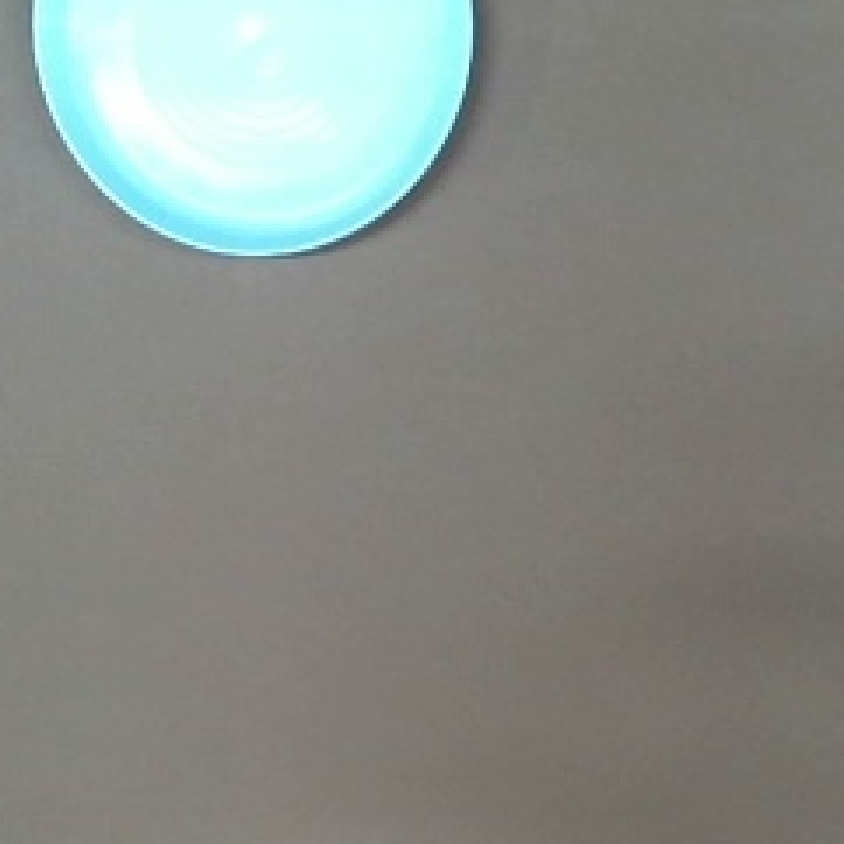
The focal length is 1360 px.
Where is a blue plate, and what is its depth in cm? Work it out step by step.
Pixel: (253, 26)
Opposite edges: (33, 26), (474, 26)
Size in pixels = 474 - 33 = 441 px
Real size ≈ 18.6 cm
Depth = focal length * real size / size in pixels = 1360 * 18.6 / 441 = 57.4 cm
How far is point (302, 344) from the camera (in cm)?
60.7
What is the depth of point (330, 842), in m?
0.652
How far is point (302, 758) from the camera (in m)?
0.644
